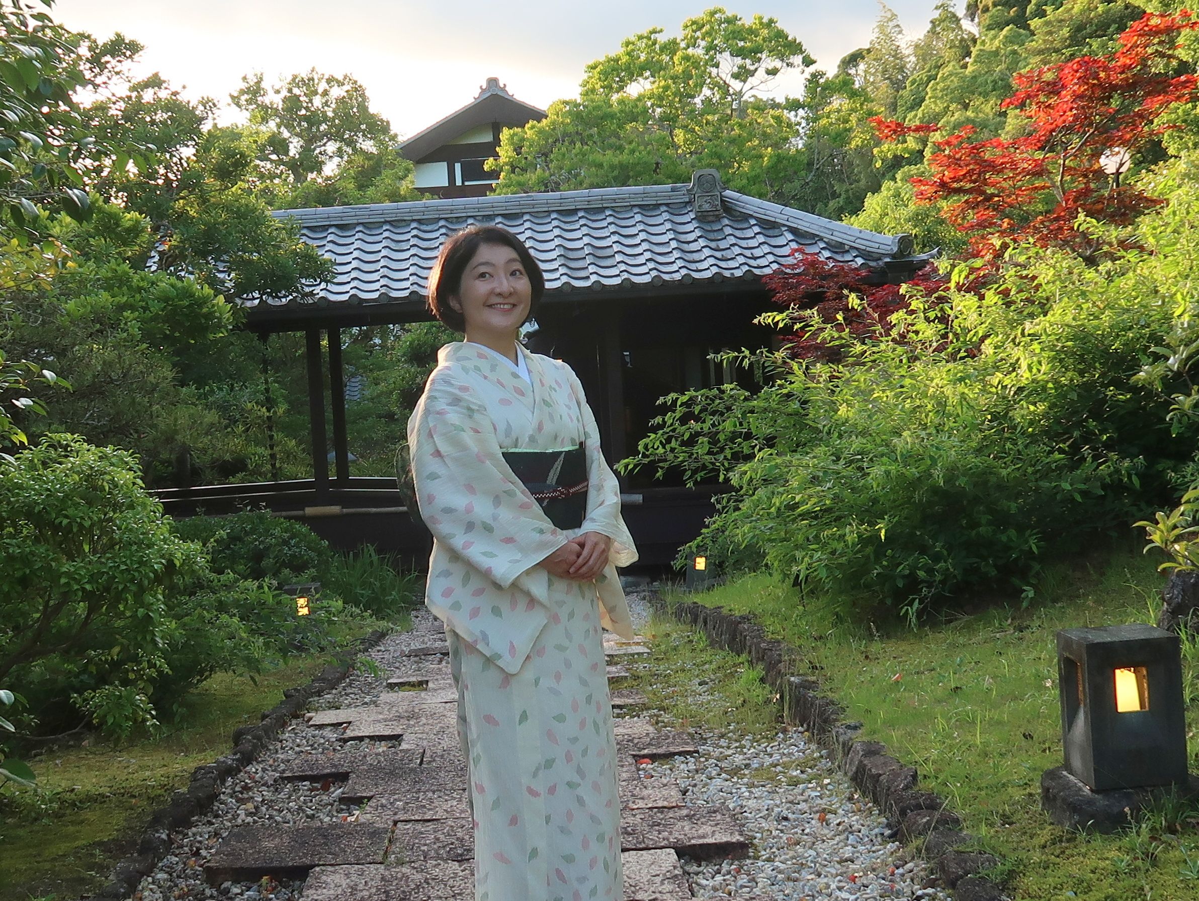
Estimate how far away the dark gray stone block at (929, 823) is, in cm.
332.2
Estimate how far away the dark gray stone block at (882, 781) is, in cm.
378.1
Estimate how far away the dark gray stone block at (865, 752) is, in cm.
405.5
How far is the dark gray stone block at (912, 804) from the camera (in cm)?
350.0
